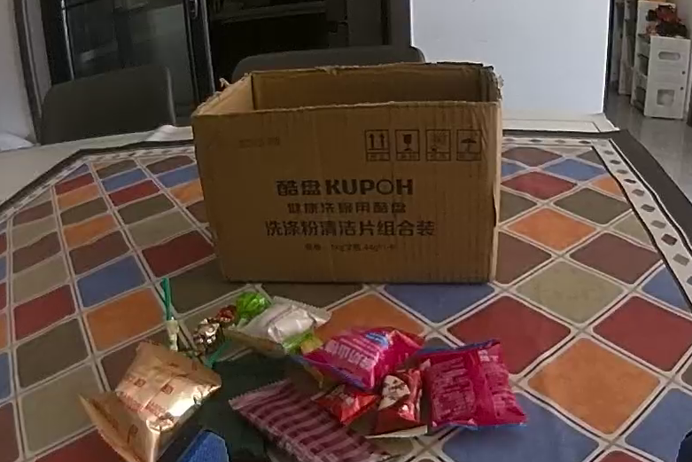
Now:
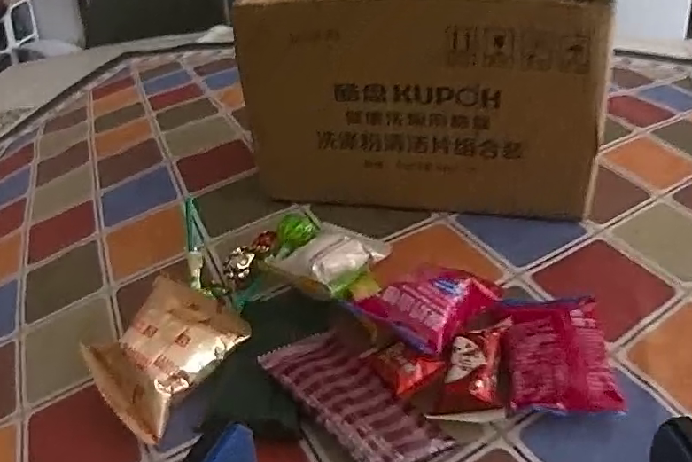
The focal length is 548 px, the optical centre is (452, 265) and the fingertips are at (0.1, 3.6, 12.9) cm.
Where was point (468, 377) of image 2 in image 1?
[396, 404]
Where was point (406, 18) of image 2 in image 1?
[332, 124]
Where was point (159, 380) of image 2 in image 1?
[150, 421]
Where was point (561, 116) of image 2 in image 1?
[462, 198]
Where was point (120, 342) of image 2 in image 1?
[115, 392]
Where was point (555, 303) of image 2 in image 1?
[466, 347]
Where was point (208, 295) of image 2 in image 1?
[184, 356]
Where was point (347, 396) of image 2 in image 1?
[302, 426]
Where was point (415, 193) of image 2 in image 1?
[349, 270]
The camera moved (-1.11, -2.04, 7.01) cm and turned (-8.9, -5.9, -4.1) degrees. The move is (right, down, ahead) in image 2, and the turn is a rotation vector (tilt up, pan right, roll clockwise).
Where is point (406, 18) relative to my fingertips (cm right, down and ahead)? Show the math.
In image 1: (332, 124)
Lens distortion: too large to triangulate
Depth by eye ≈ 28.2 cm
Right of the camera ≈ -2.6 cm
Down from the camera ≈ -13.7 cm
Offset = (right, down, depth) − fingertips = (-2.6, -13.7, 28.2) − (0.1, 3.6, 12.9) = (-2.7, -17.3, 15.3) cm
Between the fingers? no
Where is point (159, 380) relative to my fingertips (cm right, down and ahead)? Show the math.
In image 1: (150, 421)
Lens distortion: too large to triangulate
Depth by eye ≈ 22.6 cm
Right of the camera ≈ -13.7 cm
Down from the camera ≈ 5.4 cm
Offset = (right, down, depth) − fingertips = (-13.7, 5.4, 22.6) − (0.1, 3.6, 12.9) = (-13.8, 1.8, 9.7) cm
Between the fingers? no
